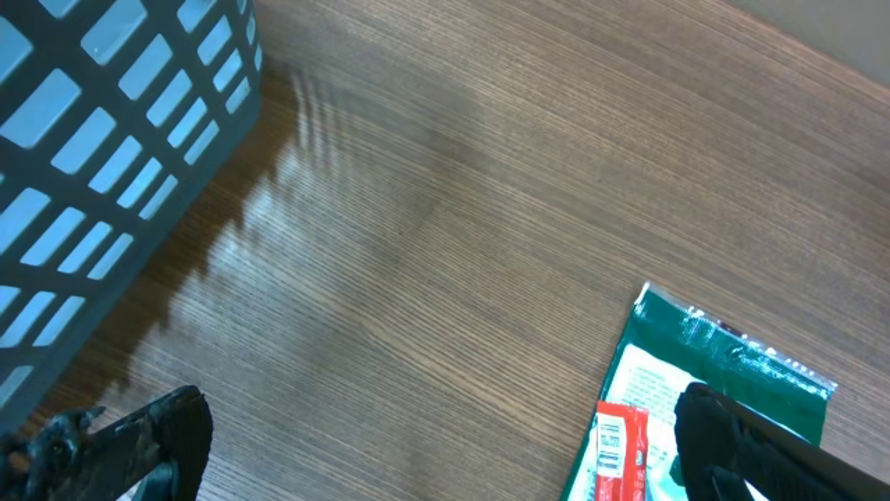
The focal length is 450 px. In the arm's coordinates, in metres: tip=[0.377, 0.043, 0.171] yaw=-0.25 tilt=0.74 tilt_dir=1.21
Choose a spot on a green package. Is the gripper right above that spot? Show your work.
Green package: pixel (682, 348)
Going straight down, the gripper lands at: (410, 392)
Error right in the picture ≈ 0.175 m
Error up in the picture ≈ 0.028 m
Picture right, in the arm's axes = (cos(yaw), sin(yaw)) = (cos(-0.25), sin(-0.25)) = (0.969, -0.247)
Picture up, in the arm's axes = (-sin(yaw), cos(yaw)) = (0.247, 0.969)
Move = error right * picture right + error up * picture up = 0.175 * (0.969, -0.247) + 0.028 * (0.247, 0.969) = (0.176, -0.016) m
New position = tip + move = (0.377, 0.043) + (0.176, -0.016) = (0.553, 0.027) m
Distance to move = sqrt(0.176^2 + (-0.016)^2) = 0.177 m
Lined up (within 0.02 m)? 0.177 >= 0.02, so no
